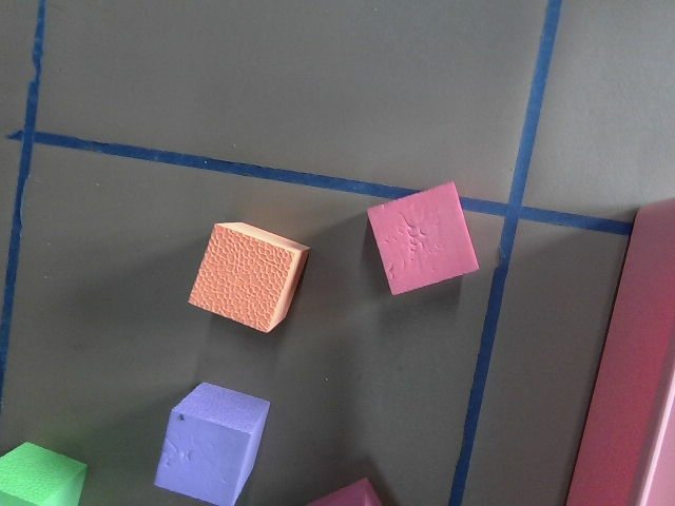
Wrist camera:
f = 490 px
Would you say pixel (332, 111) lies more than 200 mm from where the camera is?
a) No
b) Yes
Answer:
b) Yes
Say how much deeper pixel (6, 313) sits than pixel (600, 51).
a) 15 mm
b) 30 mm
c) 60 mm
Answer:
c) 60 mm
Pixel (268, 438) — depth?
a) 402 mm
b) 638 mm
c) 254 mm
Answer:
a) 402 mm
